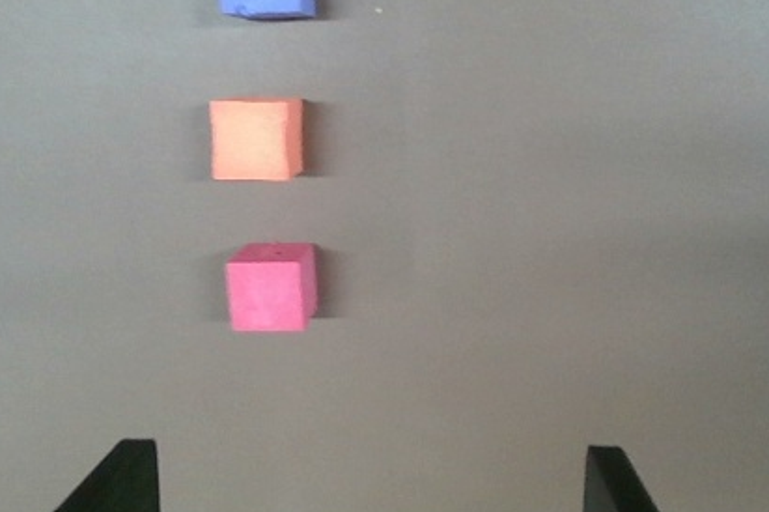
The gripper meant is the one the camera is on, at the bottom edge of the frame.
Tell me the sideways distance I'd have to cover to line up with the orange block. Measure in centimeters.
11.5cm left

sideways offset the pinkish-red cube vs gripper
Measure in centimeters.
10.7cm left

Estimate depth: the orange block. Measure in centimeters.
55.7cm

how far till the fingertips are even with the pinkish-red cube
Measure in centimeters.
41.9cm

